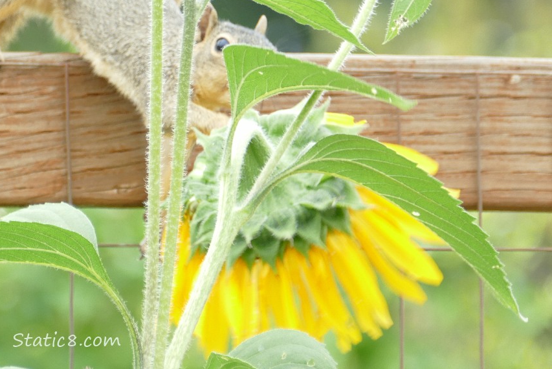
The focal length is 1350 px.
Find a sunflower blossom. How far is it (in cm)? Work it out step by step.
Location: (307, 256)
Edges: (175, 279), (437, 236)
Apparent size = sqrt((437 - 175)**2 + (279 - 236)**2) = 266 px
Actual size ~ 16.3 cm
Distance = focal length * actual size / apparent size = 1350 * 16.3 / 266 = 82.7 cm
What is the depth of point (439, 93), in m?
1.05
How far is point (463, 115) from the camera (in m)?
1.05
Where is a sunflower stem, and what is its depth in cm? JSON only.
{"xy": [339, 56], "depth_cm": 71.0}
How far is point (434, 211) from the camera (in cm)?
68.3
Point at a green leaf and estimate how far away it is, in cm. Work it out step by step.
Location: (411, 200)
Edges: (324, 139), (521, 316)
Apparent size = sqrt((521 - 324)**2 + (316 - 139)**2) = 265 px
Actual size ~ 13.3 cm
Distance = focal length * actual size / apparent size = 1350 * 13.3 / 265 = 67.8 cm
